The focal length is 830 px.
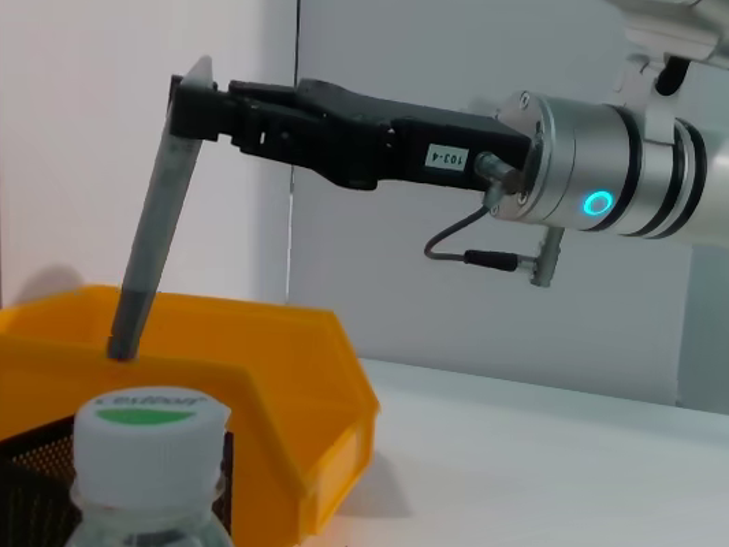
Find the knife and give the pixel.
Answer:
(152, 235)

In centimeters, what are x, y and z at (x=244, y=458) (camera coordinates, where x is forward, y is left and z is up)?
(42.2, 6.1, -9.4)

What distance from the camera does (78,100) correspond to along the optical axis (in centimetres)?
56.6

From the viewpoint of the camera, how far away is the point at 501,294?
846 mm

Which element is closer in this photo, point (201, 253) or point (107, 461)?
point (107, 461)

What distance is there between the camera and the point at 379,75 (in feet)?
2.81

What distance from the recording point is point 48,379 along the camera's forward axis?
0.45 metres

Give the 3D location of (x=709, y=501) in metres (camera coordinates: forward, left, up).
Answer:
(0.580, -0.238, -0.158)

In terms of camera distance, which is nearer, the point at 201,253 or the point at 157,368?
the point at 157,368

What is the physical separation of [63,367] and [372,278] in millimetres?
481

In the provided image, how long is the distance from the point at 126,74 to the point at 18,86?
11.0 centimetres

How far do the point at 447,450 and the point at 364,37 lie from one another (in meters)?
0.44

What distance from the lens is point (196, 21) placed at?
695mm

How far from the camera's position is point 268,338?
54.8 centimetres

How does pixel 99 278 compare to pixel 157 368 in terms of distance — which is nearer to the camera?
pixel 157 368

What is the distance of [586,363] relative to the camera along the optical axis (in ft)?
2.72

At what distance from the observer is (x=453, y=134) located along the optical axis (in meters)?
0.36

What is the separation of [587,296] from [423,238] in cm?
17.4
